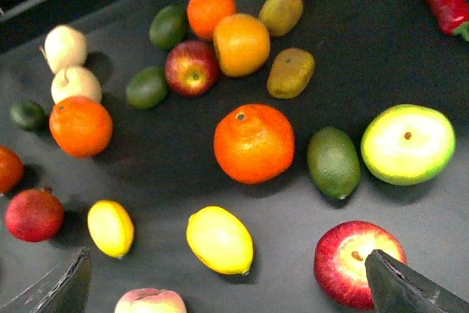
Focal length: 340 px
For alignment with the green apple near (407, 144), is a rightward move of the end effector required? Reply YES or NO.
YES
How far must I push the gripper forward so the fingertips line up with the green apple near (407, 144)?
22.3cm
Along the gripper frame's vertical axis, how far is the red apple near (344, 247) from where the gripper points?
down 13.8cm
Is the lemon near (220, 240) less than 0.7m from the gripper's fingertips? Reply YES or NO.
YES
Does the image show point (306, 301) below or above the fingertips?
below
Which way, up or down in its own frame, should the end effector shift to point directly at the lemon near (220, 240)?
down
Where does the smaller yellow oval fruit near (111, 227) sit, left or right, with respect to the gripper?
left
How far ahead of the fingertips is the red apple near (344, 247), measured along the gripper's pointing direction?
16.8cm
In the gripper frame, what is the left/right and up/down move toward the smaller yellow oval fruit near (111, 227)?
left 12.5cm, down 20.1cm
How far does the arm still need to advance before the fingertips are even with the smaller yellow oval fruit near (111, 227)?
28.1cm
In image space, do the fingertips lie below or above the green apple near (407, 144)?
below
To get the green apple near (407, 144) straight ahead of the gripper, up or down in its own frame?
down
